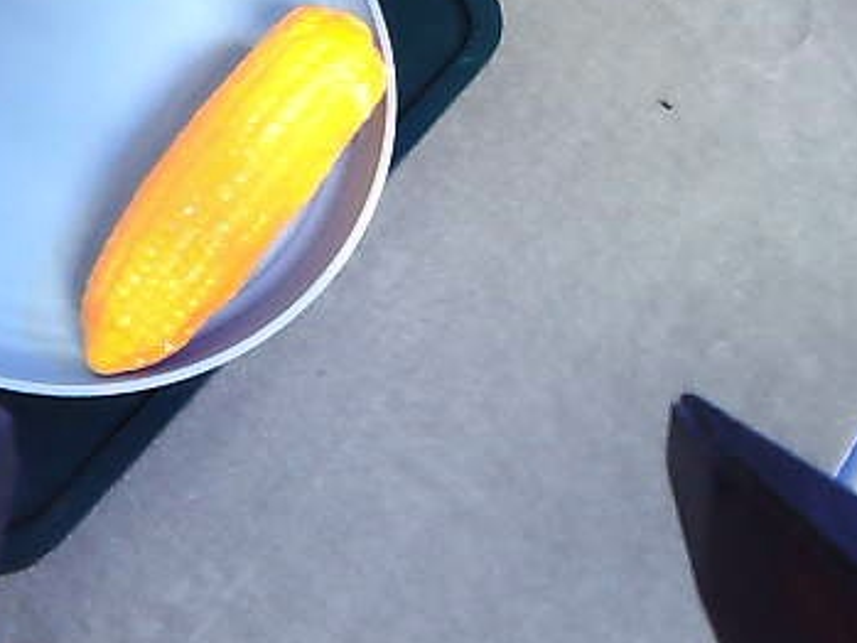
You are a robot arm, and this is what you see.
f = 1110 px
Query: Compute the distance along the gripper's forward axis from the finger tips to the corn.
Options: 8.9 inches | 18.2 inches
Result: 8.9 inches
Query: Is the corn left or right of the gripper, and by how much?
Options: left 1.1 inches | right 1.1 inches
Result: left 1.1 inches
